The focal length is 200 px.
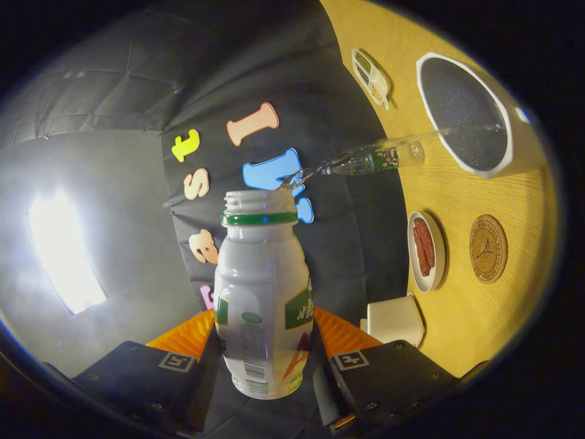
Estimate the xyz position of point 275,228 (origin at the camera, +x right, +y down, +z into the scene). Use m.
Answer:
(-0.008, 0.005, 0.090)

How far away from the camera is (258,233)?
0.09m

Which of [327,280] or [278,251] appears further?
[327,280]

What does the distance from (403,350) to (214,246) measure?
1127mm

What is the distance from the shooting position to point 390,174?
670 mm

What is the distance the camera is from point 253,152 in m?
0.88

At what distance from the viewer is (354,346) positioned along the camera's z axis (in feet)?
0.26

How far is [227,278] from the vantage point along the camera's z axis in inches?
3.44

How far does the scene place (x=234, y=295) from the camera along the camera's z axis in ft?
0.28

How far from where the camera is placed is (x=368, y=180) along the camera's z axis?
2.303 ft

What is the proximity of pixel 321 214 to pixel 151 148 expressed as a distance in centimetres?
124.8

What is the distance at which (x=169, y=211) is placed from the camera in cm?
125.9

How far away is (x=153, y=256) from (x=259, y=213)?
149.1 cm

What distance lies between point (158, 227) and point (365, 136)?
4.644 feet

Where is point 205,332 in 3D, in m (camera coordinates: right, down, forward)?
(-0.047, 0.073, 0.087)

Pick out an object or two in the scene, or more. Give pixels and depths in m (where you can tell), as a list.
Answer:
- bright light panel (60, 249)
- white bottle (262, 292): 0.083 m
- small divided dish (372, 75)
- wooden table (481, 317)
- round cork coaster (487, 249)
- large white-rimmed dark dish (466, 115)

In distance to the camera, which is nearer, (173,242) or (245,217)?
(245,217)

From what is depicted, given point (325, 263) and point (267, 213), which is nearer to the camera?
point (267, 213)
